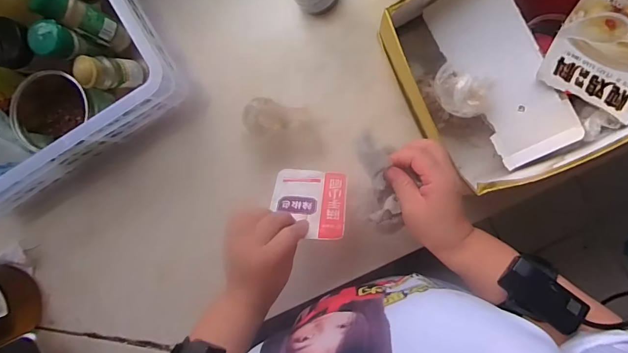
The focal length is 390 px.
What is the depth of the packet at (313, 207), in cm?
48.2
